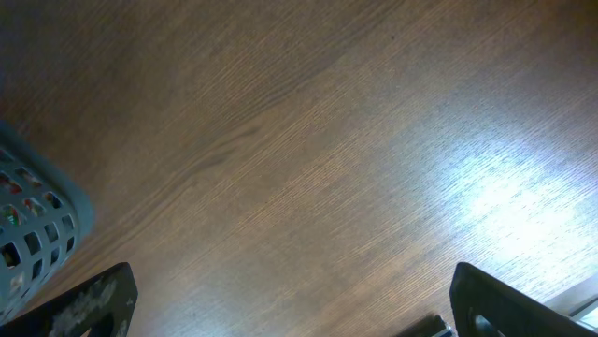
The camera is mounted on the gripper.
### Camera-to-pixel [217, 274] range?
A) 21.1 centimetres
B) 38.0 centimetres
B

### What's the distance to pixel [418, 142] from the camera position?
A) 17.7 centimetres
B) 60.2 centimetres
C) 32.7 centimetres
C

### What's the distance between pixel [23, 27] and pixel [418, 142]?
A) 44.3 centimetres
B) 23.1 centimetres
A

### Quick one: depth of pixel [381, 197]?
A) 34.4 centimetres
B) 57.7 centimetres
A

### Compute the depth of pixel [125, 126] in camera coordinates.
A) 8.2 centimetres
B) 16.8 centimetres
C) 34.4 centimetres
C

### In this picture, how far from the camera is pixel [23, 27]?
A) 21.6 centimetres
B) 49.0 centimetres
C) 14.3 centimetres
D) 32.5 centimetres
D

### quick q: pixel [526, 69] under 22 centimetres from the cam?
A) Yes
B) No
B

